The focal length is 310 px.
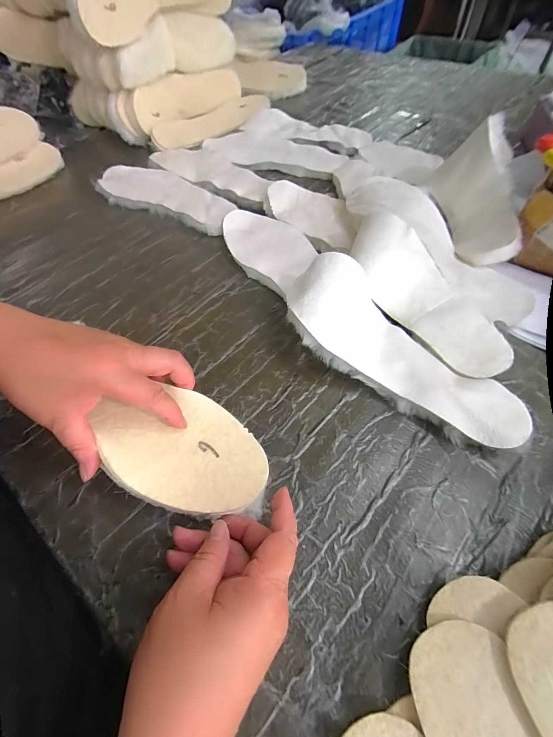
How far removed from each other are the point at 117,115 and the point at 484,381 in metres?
0.735

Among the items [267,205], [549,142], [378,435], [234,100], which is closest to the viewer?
[378,435]

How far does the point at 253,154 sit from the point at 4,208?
44.7cm

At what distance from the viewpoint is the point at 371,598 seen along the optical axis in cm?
21.6

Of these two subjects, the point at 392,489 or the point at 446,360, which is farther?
the point at 446,360

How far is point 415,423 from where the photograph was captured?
0.941 feet

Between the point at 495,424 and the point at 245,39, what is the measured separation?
3.902 feet

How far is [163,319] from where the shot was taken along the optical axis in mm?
380

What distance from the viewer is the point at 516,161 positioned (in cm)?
50.2

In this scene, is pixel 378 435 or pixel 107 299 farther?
pixel 107 299

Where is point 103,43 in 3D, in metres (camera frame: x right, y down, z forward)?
(-0.269, -0.505, 0.488)

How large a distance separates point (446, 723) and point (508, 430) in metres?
0.193

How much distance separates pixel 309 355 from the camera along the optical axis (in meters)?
0.337

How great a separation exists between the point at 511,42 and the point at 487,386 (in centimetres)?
258.3

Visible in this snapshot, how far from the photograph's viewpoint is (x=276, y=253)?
0.416 m

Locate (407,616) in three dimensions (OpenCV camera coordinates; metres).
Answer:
(0.086, 0.164, 0.207)

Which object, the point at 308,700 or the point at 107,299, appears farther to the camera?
the point at 107,299

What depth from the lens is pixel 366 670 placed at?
7.65 inches

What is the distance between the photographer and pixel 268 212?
46.6 centimetres

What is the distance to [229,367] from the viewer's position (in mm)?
334

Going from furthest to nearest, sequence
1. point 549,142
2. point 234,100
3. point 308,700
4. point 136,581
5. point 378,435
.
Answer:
point 234,100 > point 549,142 > point 378,435 > point 136,581 > point 308,700

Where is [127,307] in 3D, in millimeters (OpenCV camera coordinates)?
(-187, -77, 395)

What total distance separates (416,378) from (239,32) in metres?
1.156
